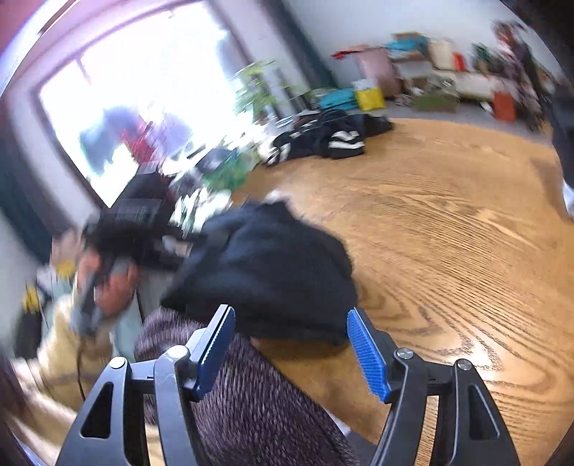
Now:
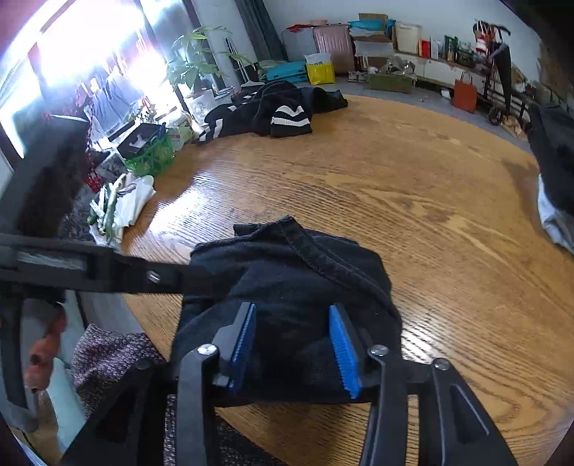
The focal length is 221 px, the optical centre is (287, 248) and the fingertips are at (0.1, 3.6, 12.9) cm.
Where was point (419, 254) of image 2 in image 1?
[452, 239]
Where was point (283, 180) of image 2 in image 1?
[344, 191]
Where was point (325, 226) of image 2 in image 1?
[377, 223]
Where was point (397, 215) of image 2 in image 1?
[434, 212]
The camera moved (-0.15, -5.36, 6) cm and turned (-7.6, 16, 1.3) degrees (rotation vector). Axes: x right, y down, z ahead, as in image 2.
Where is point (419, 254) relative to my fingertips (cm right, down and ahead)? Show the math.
Same point in image 1: (452, 239)
Lens distortion: too large to triangulate
Depth ≈ 20.4 cm
Right of the camera ≈ 13.9 cm
Down from the camera ≈ 0.6 cm
Offset = (right, down, depth) − fingertips = (13.9, 0.6, 20.4) − (0.1, 3.6, 12.9) = (13.8, -3.0, 7.5) cm
Between the fingers? no
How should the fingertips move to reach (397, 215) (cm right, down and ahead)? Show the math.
Same point in image 1: (434, 212)
Lens distortion: too large to triangulate
Depth ≈ 23.7 cm
Right of the camera ≈ 13.0 cm
Down from the camera ≈ -3.9 cm
Offset = (right, down, depth) − fingertips = (13.0, -3.9, 23.7) − (0.1, 3.6, 12.9) = (12.9, -7.5, 10.8) cm
Between the fingers? no
